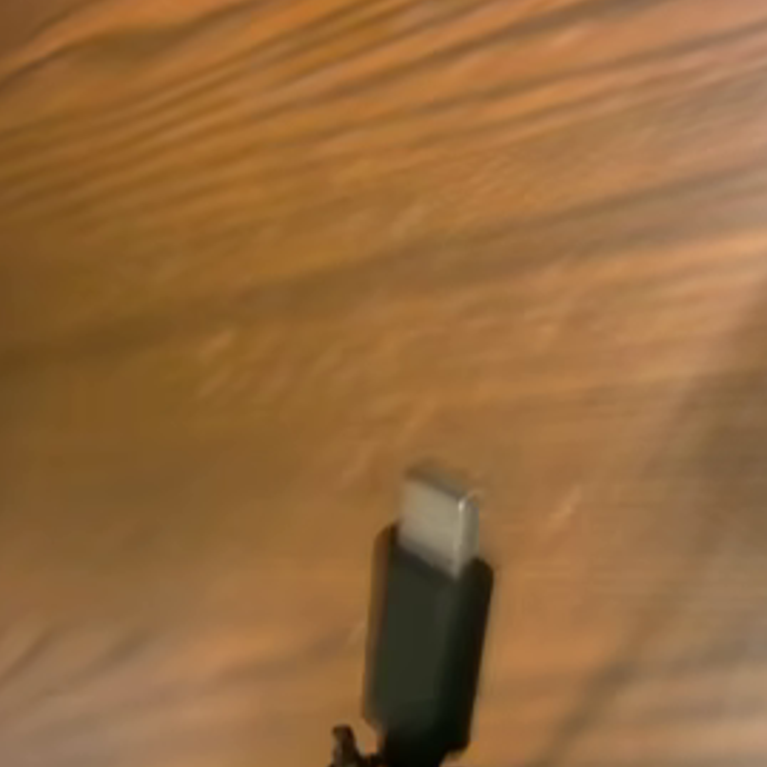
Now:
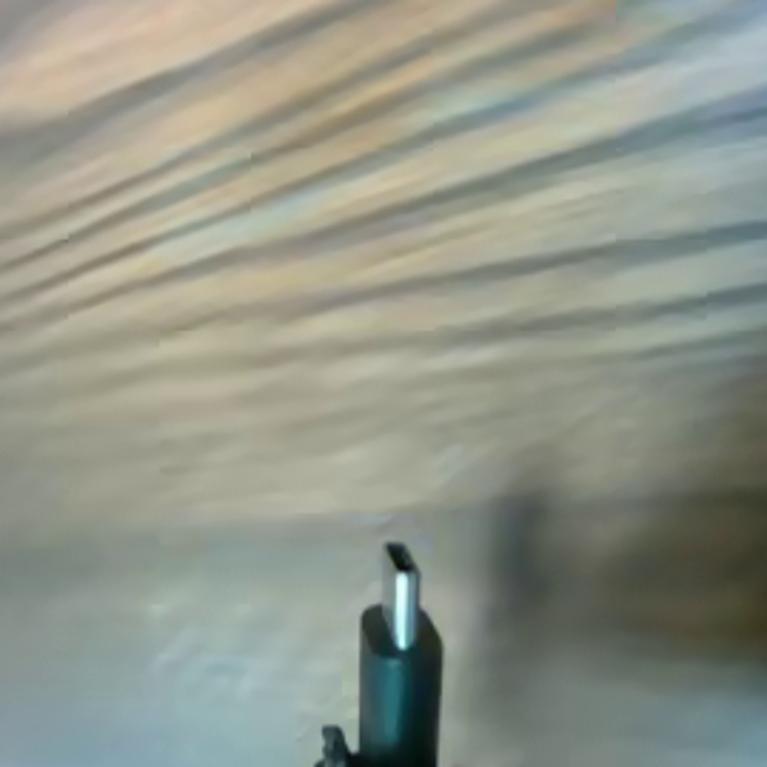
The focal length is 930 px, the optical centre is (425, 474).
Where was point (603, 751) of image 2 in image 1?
[490, 390]
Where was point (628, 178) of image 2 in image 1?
[508, 52]
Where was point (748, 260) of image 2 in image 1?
[563, 92]
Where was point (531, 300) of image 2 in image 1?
[458, 121]
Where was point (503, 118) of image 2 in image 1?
[447, 22]
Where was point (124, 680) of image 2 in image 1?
[170, 420]
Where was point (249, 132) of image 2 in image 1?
[303, 31]
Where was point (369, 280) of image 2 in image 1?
[368, 115]
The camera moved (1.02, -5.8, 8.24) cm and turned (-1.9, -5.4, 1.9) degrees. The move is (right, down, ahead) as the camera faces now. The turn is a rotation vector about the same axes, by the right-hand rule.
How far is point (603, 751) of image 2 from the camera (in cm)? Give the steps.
In image 1: (490, 390)
Lens distortion: small
Corrected for the turn = (490, 390) rotated by (1.9, 5.4, -1.9) degrees = (576, 354)
Disparity in y = 354 - 751 = -397 px
Pixels from centre = 354 - 474 = -120 px
Depth = (focal length · move down - pixels from centre · move ahead) / disparity = (930 · (-5.8) - (-120) · 8.24) / (-397) = (-5394 - (-988.8)) / (-397) = -4405.2 / (-397) = 11.1 cm
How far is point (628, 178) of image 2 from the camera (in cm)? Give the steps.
In image 1: (508, 52)
Lens distortion: small
Corrected for the turn = (508, 52) rotated by (1.9, 5.4, -1.9) degrees = (584, 5)
Disparity in y = 5 - 178 = -173 px
Pixels from centre = 5 - 474 = -469 px
Depth = (focal length · move down - pixels from centre · move ahead) / disparity = (930 · (-5.8) - (-469) · 8.24) / (-173) = (-5394 - (-3864.56)) / (-173) = -1529.44 / (-173) = 8.8 cm
